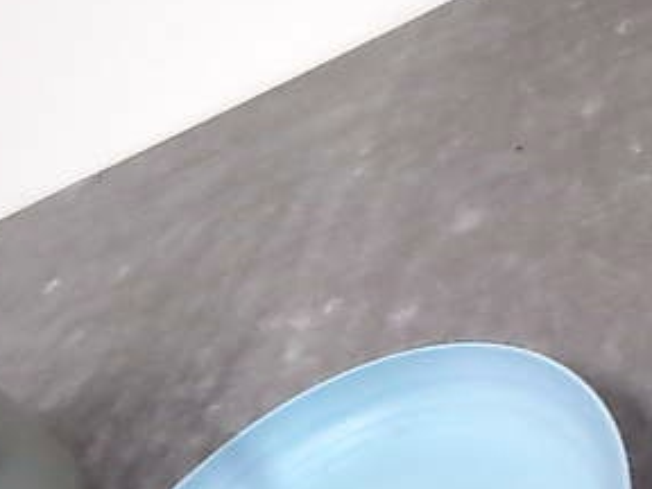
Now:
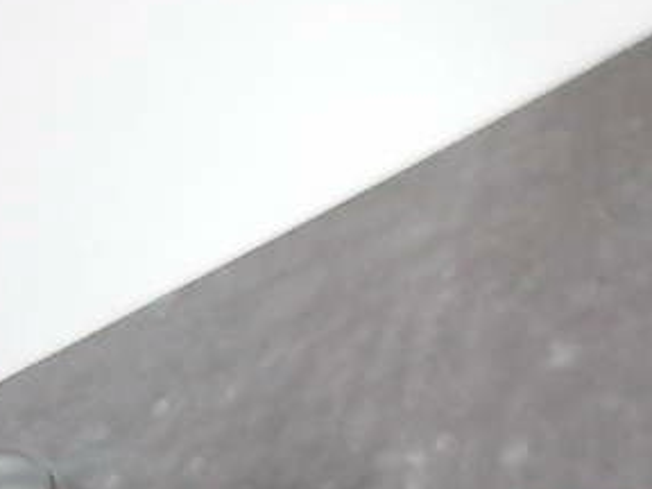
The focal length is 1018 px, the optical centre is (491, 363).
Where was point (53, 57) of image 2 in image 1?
out of view
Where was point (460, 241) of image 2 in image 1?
[381, 120]
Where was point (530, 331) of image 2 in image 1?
[439, 199]
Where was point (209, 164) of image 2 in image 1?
[128, 39]
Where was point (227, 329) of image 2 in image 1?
[132, 211]
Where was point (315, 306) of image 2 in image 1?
[224, 186]
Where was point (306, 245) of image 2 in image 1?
[226, 132]
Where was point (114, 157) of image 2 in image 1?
[26, 24]
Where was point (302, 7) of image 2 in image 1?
out of view
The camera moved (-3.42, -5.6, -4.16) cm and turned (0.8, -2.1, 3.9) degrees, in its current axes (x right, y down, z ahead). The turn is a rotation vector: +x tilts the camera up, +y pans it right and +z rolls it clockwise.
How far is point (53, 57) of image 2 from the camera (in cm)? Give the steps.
Same point in image 1: out of view, so can't triangulate
Estimated depth ≈ 80.9 cm
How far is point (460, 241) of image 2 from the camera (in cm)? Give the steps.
Same point in image 1: (381, 120)
Lens distortion: small
Without the rotation = (381, 120) rotated by (-0.8, 2.1, -3.9) degrees = (403, 143)
Parallax in y = 143 - 241 = -98 px
Pixels from centre = 143 - 363 = -220 px
Depth = (focal length × move down - pixels from centre × move ahead) / parallax = (1018 × (-5.6) - (-220) × (-4.16)) / (-98) = (-5700.8 - 915.2) / (-98) = -6616 / (-98) = 67.5 cm
